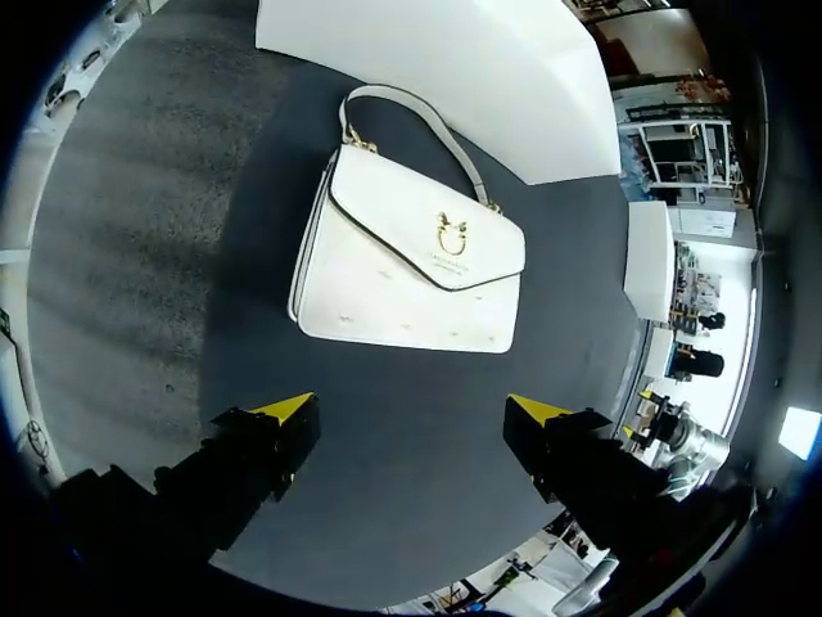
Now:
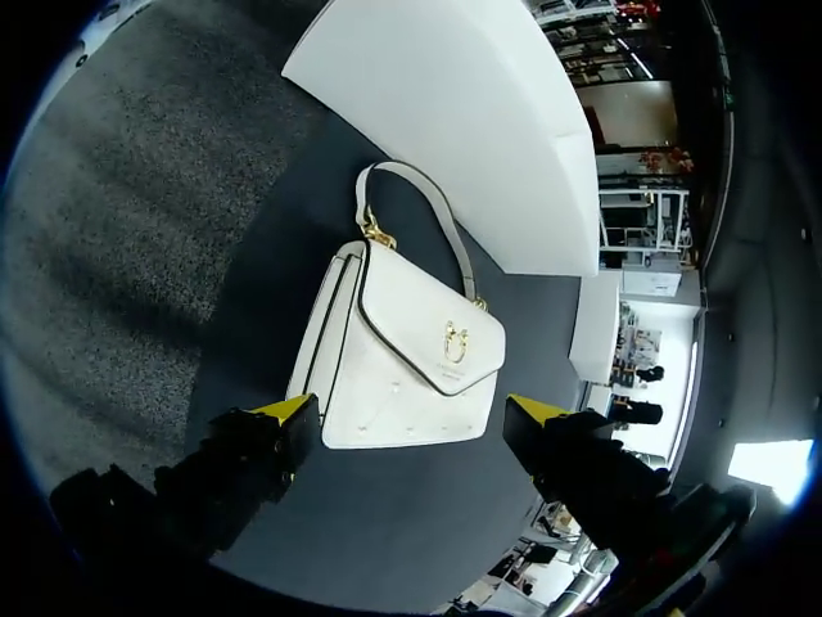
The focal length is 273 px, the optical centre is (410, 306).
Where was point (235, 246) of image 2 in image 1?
[235, 180]
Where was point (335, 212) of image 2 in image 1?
[322, 137]
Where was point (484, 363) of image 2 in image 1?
[497, 262]
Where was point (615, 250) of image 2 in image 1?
[668, 186]
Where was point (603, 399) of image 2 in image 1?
[665, 344]
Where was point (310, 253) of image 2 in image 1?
[303, 174]
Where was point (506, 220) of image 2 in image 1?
[503, 119]
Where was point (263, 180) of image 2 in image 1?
[253, 126]
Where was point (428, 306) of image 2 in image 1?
[412, 196]
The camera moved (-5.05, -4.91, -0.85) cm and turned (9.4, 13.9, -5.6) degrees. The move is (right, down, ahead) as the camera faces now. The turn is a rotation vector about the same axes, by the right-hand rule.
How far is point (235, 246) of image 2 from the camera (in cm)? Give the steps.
In image 1: (235, 180)
Lens distortion: too large to triangulate
Depth ~ 15.4 cm
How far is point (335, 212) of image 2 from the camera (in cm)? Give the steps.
In image 1: (322, 137)
Lens distortion: too large to triangulate
Depth ~ 20.5 cm
